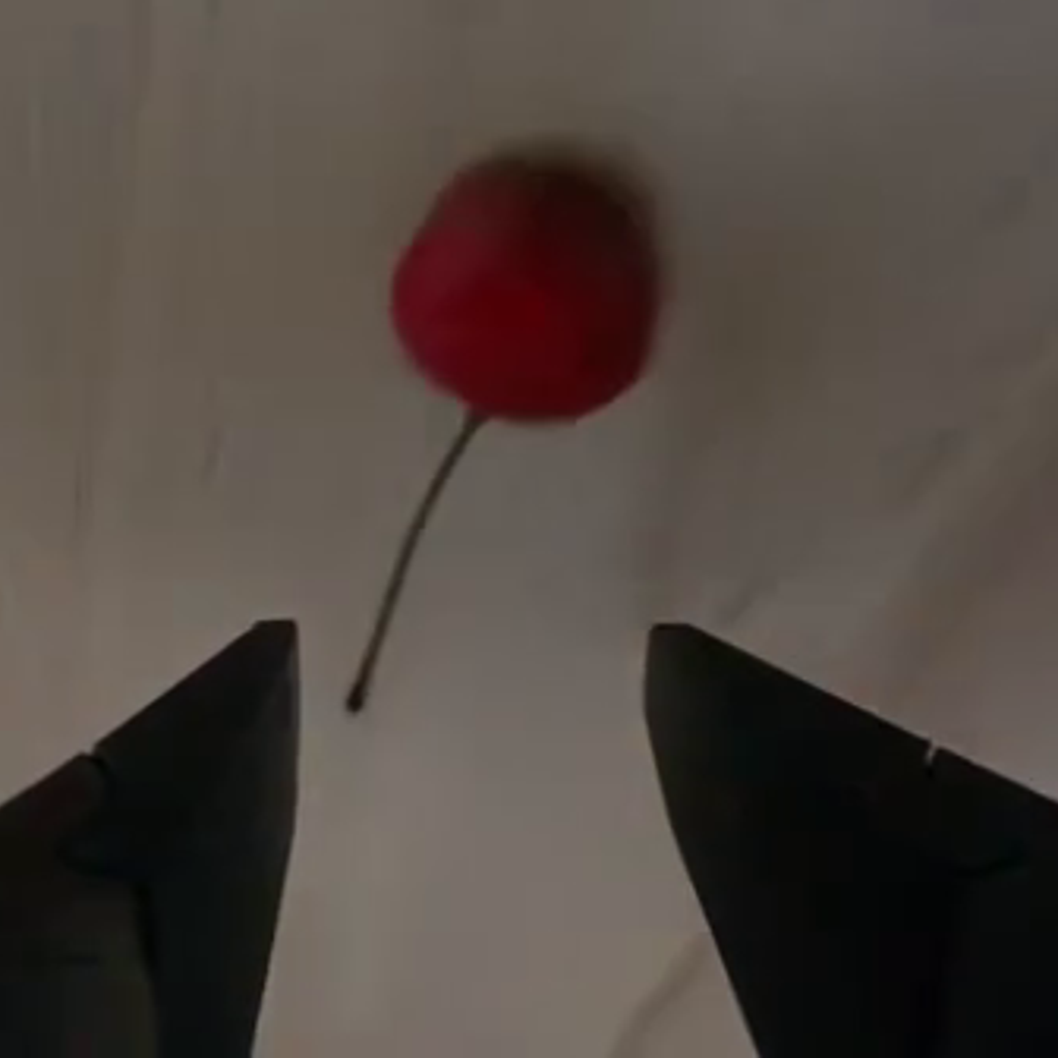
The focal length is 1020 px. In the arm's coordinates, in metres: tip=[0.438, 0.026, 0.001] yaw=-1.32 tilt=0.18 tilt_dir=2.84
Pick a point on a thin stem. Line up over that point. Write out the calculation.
Thin stem: pixel (414, 533)
Where the gripper would land: (477, 620)
Gap right in the picture ≈ -0.007 m
Gap up in the picture ≈ 0.012 m
Picture right, in the arm's axes = (cos(yaw), sin(yaw)) = (cos(-1.32), sin(-1.32)) = (0.248, -0.969)
Picture up, in the arm's axes = (-sin(yaw), cos(yaw)) = (0.969, 0.248)
Move = gap right · picture right + gap up · picture up = -0.007 · (0.248, -0.969) + 0.012 · (0.969, 0.248) = (0.010, 0.010) m
Goal = tip + move = (0.438, 0.026) + (0.010, 0.010) = (0.448, 0.036) m
Distance to move = √(0.010² + 0.010²) = 0.014 m
Lined up before moving (within 0.02 m)? 0.014 < 0.02, so yes
